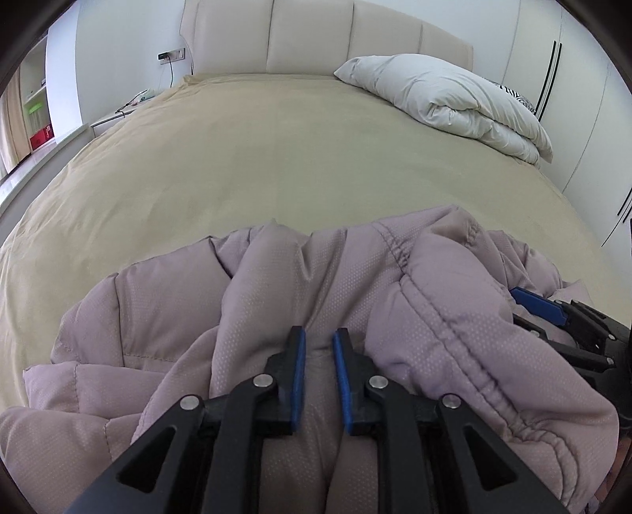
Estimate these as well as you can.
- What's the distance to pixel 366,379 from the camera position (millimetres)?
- 80 mm
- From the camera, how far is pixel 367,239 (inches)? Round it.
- 5 in
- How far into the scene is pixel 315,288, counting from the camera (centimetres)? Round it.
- 12 cm
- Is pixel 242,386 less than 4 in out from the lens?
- yes
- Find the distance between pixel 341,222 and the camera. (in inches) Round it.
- 8 in
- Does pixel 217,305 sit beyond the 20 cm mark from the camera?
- no
